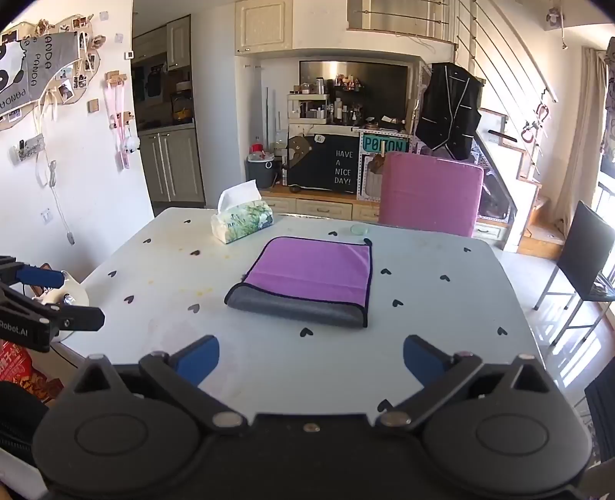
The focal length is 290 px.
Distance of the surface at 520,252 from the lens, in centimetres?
217.7 cm
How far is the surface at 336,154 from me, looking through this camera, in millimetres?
2209 mm
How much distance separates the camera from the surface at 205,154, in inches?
92.5 in
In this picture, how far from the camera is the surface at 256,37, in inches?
64.5 in
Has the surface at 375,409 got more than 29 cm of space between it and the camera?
Yes
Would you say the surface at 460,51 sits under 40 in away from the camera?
No
